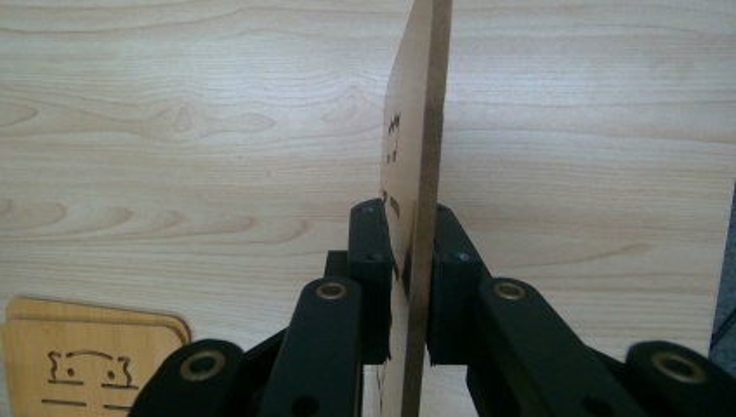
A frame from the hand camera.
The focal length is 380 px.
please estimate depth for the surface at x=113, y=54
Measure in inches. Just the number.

9.0

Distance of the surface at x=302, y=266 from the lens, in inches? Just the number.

8.8

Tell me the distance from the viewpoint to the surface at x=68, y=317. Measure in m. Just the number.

0.251

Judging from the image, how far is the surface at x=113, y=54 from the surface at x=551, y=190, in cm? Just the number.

26.7

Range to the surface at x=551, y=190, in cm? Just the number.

19.5

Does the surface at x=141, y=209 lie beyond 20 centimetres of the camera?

yes

